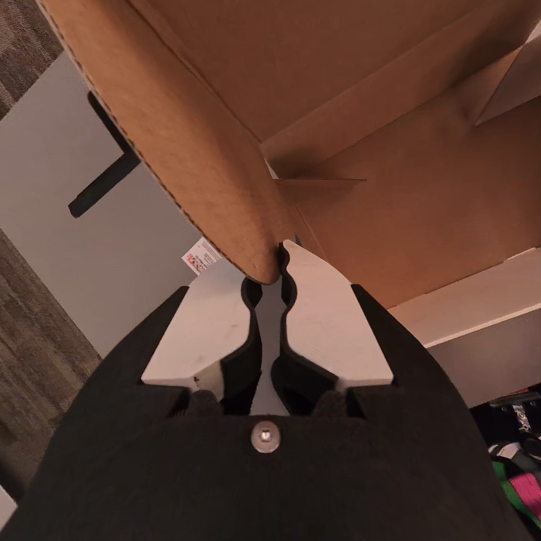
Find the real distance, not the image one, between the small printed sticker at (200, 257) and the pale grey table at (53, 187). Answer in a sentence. I get 0.264 m.
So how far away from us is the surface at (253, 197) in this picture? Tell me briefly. About 0.132 m from the camera.
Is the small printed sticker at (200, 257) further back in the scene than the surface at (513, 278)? Yep.
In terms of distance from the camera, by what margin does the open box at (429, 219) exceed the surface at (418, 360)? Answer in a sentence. I'd say 0.258 m.
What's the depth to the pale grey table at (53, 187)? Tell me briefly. Looks like 0.403 m.
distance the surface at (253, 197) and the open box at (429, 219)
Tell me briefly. About 0.294 m.
